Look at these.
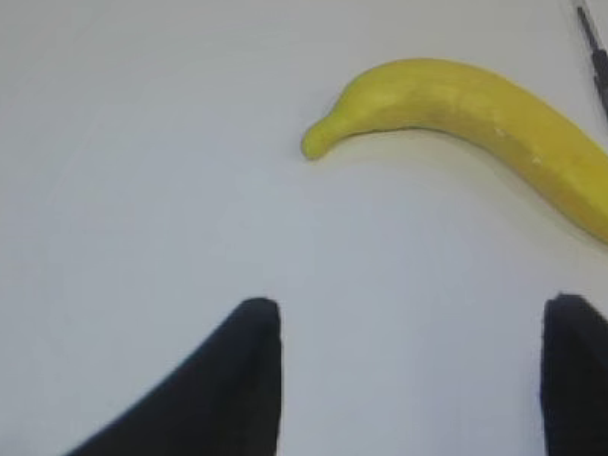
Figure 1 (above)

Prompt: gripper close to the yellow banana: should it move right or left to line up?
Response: right

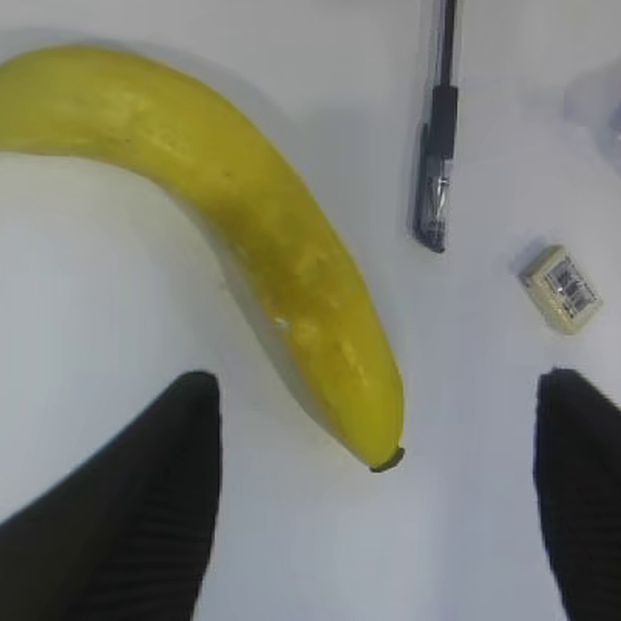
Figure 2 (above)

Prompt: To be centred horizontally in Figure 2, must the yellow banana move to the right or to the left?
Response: right

